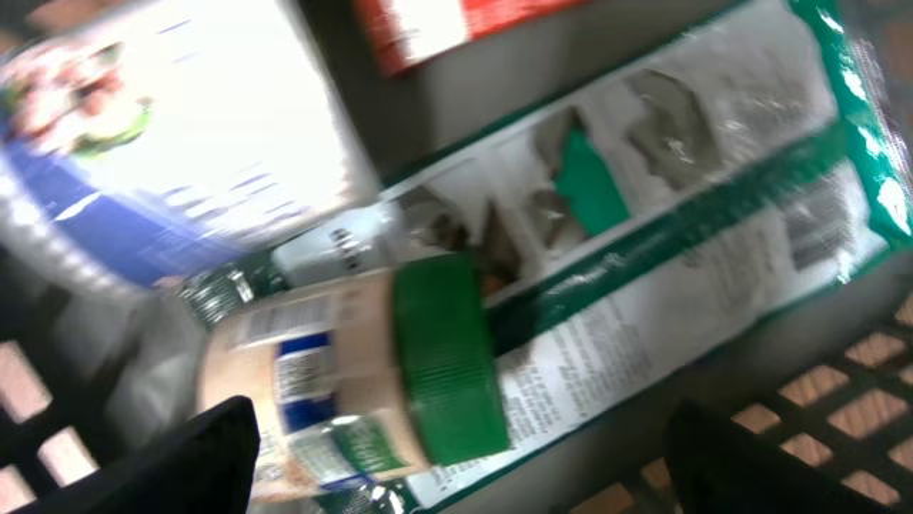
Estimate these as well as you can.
Prompt: Does the barcode at (300, 319) sit on the left-hand side of the gripper in this picture? (Y/N)
Response: Y

Prompt: Given the gripper's current pointing direction, how far ahead of the fingertips is the green lid?
Response: 3.1 cm

Prompt: how far in front of the tool tip is the barcode at (300, 319), along the approach
Response: 4.1 cm

